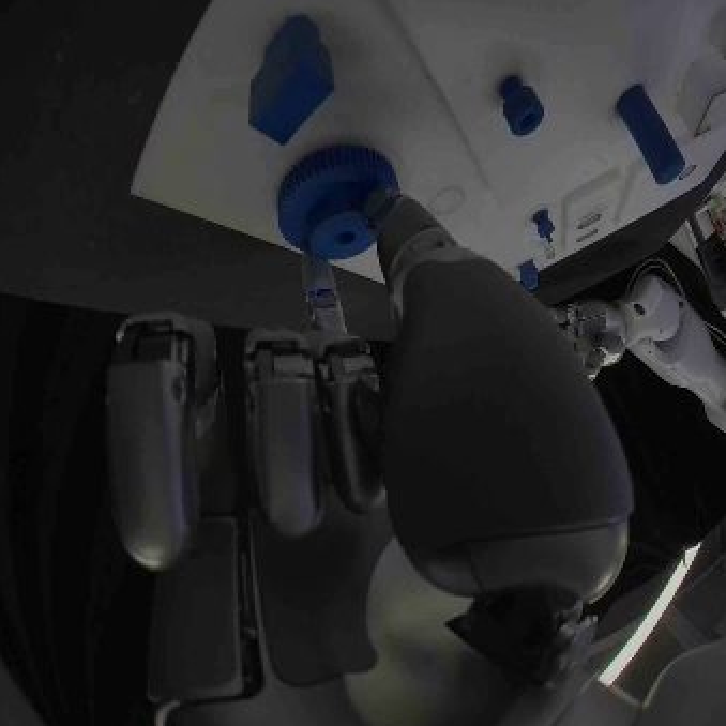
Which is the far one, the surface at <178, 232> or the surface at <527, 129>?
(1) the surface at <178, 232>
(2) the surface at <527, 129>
1
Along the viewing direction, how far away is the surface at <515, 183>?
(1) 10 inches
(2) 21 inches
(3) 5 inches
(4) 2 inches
3
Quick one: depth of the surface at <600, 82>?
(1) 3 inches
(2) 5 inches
1
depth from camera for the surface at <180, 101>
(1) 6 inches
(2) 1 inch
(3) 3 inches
3
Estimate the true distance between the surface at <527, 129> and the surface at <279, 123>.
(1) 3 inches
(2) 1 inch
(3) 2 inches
1
